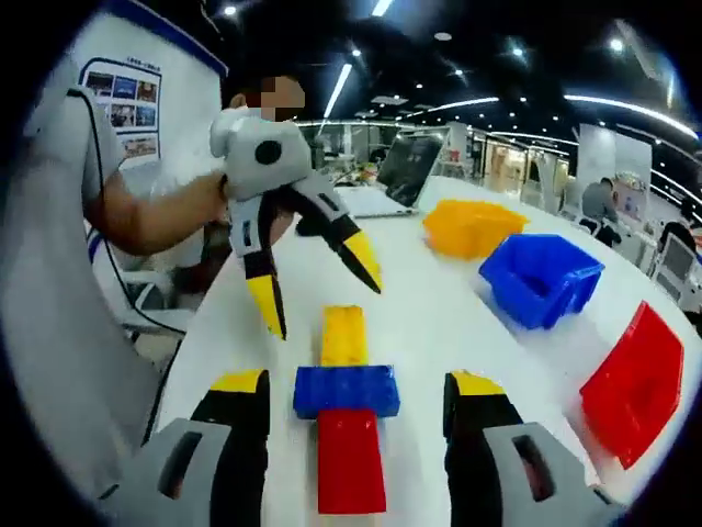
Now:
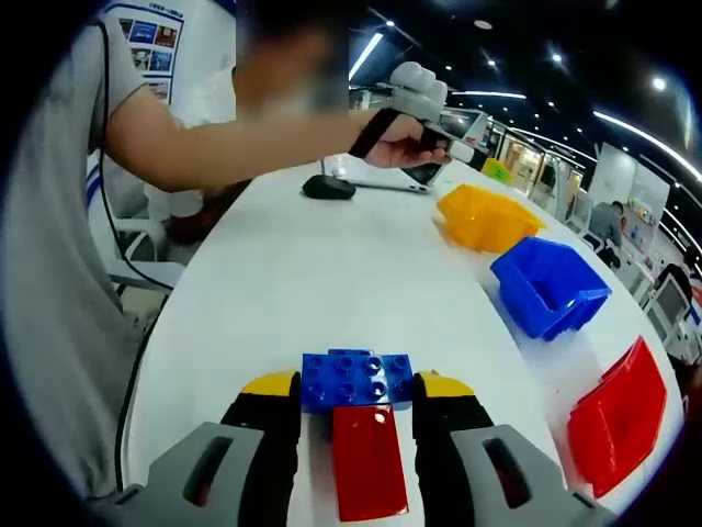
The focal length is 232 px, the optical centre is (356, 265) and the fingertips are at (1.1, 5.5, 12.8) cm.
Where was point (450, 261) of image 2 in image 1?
[440, 274]
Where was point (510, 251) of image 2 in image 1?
[496, 252]
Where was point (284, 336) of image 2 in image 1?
[290, 362]
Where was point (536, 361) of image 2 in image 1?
[541, 350]
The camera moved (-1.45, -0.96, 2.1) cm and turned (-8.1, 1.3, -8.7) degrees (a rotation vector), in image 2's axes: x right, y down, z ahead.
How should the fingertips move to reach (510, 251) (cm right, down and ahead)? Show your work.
Match in image 1: (496, 252)
Lens distortion: too large to triangulate
Estimated depth ≈ 24.3 cm
Right of the camera ≈ 19.3 cm
Down from the camera ≈ -1.7 cm
Offset = (right, down, depth) − fingertips = (19.3, -1.7, 24.3) − (1.1, 5.5, 12.8) = (18.2, -7.2, 11.5) cm
Between the fingers? no
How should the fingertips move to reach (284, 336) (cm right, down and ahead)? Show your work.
Match in image 1: (290, 362)
Lens distortion: too large to triangulate
Estimated depth ≈ 17.5 cm
Right of the camera ≈ -5.8 cm
Down from the camera ≈ 5.8 cm
Offset = (right, down, depth) − fingertips = (-5.8, 5.8, 17.5) − (1.1, 5.5, 12.8) = (-6.9, 0.3, 4.7) cm
Between the fingers? no
